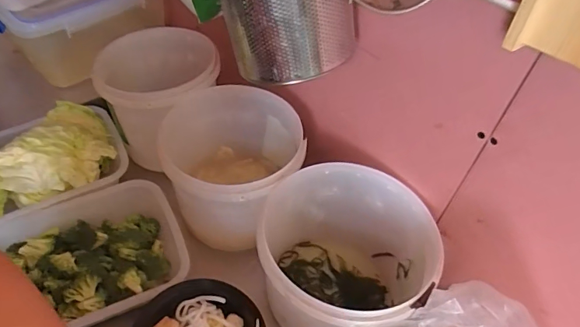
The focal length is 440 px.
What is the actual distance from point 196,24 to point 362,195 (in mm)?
504

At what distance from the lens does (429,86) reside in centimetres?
52.2

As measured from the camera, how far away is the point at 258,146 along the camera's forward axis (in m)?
0.781

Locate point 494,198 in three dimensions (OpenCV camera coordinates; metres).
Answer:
(0.218, 0.037, 0.508)

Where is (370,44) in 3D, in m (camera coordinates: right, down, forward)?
(0.095, -0.144, 0.549)

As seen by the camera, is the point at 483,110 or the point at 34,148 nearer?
the point at 483,110

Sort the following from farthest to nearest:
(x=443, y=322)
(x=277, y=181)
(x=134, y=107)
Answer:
(x=134, y=107)
(x=277, y=181)
(x=443, y=322)

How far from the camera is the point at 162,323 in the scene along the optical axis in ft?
1.796

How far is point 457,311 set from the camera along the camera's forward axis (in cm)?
41.4

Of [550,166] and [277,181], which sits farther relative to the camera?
[277,181]

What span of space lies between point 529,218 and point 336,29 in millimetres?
280

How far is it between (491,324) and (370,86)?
0.317m

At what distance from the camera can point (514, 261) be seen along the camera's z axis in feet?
1.732

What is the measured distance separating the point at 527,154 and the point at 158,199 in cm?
51.4

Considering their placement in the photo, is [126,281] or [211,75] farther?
[211,75]

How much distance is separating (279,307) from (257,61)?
13.10 inches

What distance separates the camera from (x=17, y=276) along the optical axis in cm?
35.6

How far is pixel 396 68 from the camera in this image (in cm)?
55.2

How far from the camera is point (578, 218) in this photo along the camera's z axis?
45.3 centimetres

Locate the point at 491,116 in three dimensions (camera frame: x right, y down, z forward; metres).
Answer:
(0.196, -0.047, 0.463)

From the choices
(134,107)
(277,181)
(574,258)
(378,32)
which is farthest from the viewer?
(134,107)

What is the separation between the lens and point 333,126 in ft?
2.219

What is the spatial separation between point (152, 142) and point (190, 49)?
20.8cm
